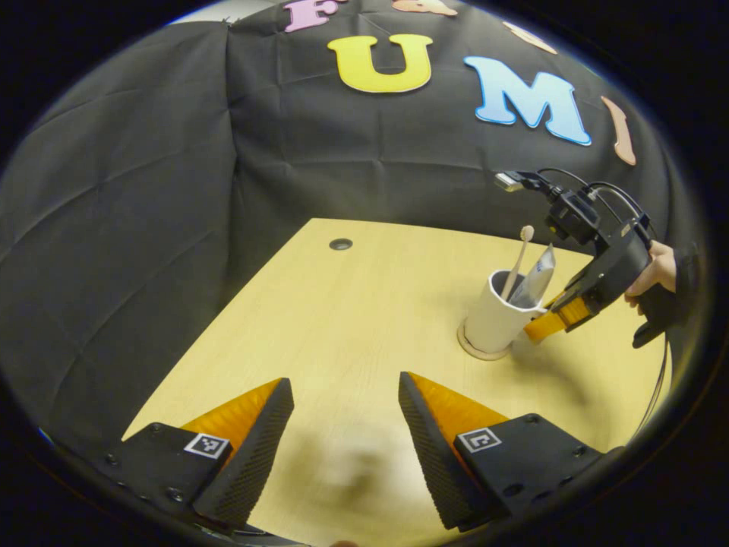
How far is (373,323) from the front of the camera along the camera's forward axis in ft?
1.350

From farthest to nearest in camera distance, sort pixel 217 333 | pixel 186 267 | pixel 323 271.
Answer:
pixel 186 267 > pixel 323 271 > pixel 217 333

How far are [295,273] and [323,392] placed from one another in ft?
1.037

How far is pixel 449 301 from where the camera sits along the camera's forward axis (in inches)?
18.12

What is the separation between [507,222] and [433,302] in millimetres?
468

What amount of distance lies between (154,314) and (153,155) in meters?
0.656

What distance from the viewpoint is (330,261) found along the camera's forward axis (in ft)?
1.904

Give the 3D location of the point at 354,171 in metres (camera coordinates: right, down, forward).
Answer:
(-0.027, -0.381, 0.734)

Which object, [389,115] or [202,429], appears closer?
[202,429]

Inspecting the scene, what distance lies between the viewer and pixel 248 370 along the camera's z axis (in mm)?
313

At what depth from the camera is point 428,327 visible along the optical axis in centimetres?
40.2

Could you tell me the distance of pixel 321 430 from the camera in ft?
0.821

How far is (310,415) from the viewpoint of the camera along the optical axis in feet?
0.879

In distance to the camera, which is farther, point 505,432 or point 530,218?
point 530,218

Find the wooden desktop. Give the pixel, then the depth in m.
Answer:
(348, 319), 0.417 m

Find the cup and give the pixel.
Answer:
(491, 323)

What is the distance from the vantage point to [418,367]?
33.1 cm

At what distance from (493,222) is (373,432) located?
0.721m

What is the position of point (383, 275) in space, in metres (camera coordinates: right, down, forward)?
(0.043, 0.005, 0.536)

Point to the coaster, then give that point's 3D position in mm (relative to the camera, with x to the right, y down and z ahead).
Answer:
[479,353], at (187, 142, 339)
